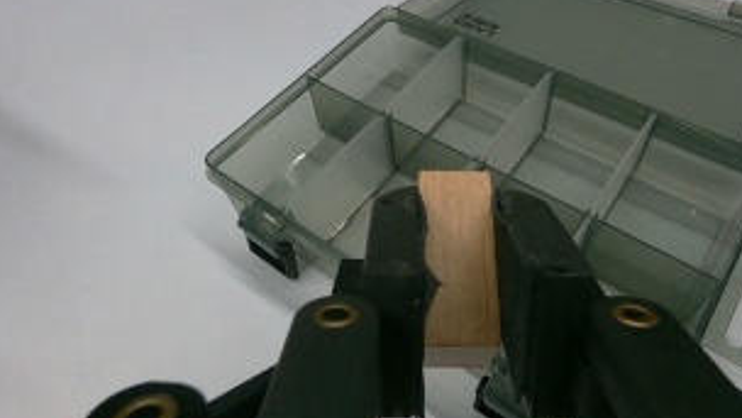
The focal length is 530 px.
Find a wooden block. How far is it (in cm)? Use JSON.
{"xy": [464, 336], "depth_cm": 8.8}
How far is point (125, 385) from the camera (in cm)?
21.1
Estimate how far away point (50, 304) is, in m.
0.23
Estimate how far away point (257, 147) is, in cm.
24.6
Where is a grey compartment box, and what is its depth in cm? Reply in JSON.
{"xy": [533, 79], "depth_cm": 25.4}
